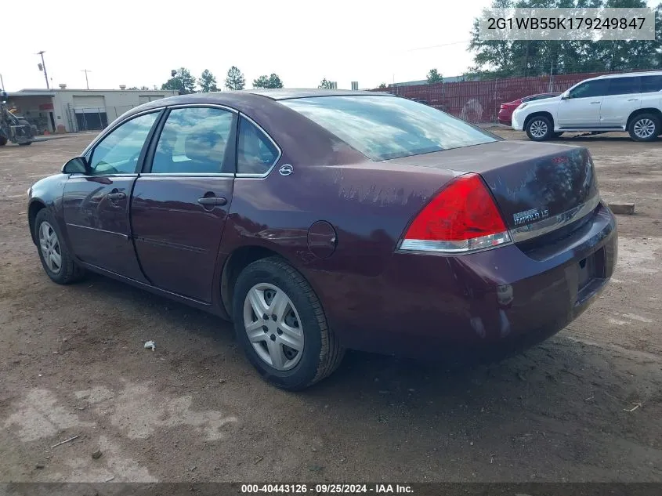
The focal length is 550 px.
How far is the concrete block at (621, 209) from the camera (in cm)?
675.4
